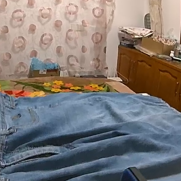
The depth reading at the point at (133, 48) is 225cm.
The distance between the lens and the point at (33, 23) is 200cm.
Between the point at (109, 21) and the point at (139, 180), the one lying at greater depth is the point at (109, 21).
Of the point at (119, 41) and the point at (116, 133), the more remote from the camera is the point at (119, 41).
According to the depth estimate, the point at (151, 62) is 192cm from the camera.
